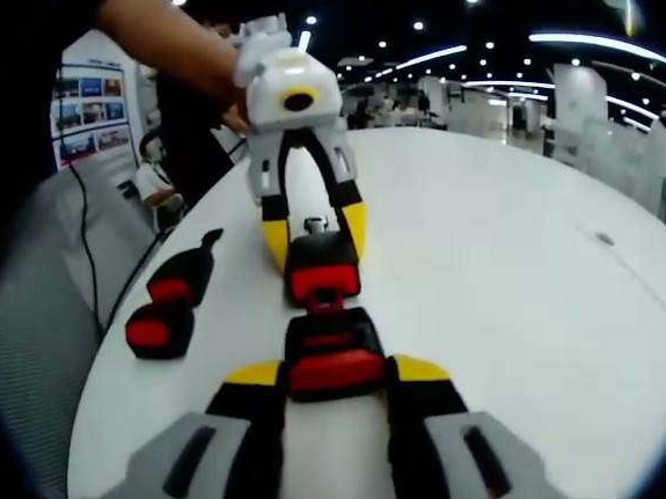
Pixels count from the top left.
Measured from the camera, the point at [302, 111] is 0.151 metres away.
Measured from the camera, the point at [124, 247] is 0.245 metres away.
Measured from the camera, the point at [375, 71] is 4.640 metres away.
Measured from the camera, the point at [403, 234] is 0.253 metres away.
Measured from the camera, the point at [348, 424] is 0.100 metres away.
